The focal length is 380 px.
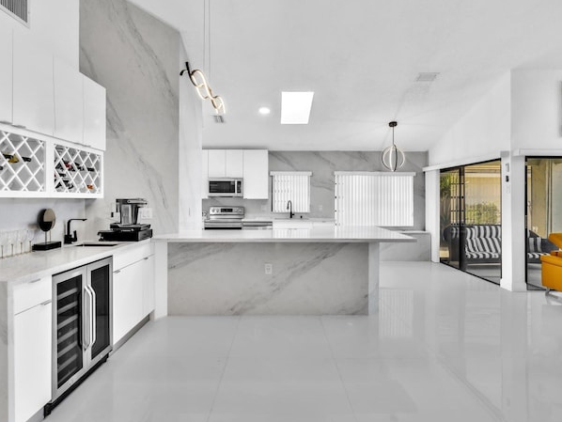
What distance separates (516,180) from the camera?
524 centimetres

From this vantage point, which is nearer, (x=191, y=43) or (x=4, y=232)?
(x=4, y=232)

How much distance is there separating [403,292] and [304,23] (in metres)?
3.63

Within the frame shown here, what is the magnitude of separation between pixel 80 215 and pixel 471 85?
5.39 m

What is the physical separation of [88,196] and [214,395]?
1991mm

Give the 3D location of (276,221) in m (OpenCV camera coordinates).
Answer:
(-0.09, 0.20, 7.50)

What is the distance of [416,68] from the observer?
5.03 m

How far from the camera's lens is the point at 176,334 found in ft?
11.6

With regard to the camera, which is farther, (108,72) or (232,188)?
(232,188)

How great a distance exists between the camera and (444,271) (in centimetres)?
668

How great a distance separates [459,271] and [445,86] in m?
3.21

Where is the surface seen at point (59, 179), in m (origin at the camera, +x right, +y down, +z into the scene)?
(-1.68, -0.24, 2.84)

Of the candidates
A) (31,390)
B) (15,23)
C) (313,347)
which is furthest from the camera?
(313,347)

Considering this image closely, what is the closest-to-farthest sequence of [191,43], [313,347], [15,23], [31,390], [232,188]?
[31,390] < [15,23] < [313,347] < [191,43] < [232,188]

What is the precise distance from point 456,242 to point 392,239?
3880 millimetres

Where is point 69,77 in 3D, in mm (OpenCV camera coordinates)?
(-1643, -1034, 2890)

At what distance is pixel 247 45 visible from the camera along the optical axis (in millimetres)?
4560

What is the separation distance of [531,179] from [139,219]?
206 inches

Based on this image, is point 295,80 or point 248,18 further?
point 295,80

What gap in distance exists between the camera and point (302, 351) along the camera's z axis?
3.10 metres

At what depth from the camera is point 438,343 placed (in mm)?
3304

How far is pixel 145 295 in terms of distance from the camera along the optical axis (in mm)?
3682

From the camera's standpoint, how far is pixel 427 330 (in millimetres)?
3650
